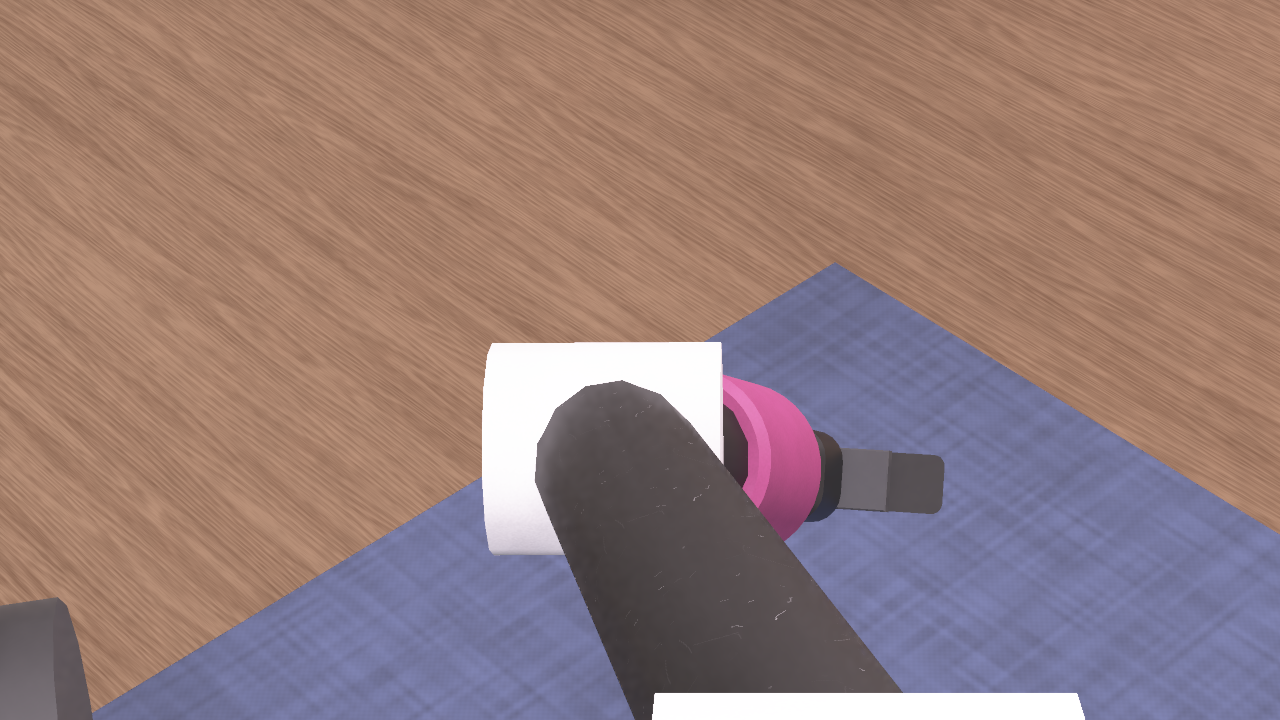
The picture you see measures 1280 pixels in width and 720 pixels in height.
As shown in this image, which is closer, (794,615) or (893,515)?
(794,615)

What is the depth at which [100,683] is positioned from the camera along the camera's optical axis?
2315 millimetres

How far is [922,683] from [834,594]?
0.059m

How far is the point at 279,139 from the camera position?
9.656ft

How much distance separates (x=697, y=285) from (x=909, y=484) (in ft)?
5.965

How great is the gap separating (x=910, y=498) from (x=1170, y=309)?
1816 millimetres

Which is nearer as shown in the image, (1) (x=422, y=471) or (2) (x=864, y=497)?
(2) (x=864, y=497)

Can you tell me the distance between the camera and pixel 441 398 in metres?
2.594

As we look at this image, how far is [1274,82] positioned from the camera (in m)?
2.964

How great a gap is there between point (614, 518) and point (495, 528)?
0.475 ft

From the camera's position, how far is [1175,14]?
307.7cm

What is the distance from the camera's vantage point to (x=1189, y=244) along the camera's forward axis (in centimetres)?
274.3

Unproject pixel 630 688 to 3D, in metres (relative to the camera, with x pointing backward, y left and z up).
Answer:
(-0.515, 0.002, -0.064)

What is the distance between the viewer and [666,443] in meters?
0.638

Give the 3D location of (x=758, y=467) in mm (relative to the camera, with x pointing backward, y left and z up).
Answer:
(-807, -36, -33)

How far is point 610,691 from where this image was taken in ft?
3.389

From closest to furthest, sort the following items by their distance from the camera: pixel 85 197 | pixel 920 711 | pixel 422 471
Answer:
pixel 920 711 → pixel 422 471 → pixel 85 197

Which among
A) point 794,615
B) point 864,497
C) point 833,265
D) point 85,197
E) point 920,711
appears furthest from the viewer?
point 85,197

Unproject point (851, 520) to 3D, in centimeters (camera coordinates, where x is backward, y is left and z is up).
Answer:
(-110.3, -8.8, -6.6)

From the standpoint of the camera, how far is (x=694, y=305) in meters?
2.692

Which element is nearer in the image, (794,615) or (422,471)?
(794,615)

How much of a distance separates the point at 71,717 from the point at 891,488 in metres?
0.282

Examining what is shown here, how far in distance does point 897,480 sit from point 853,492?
0.052 ft
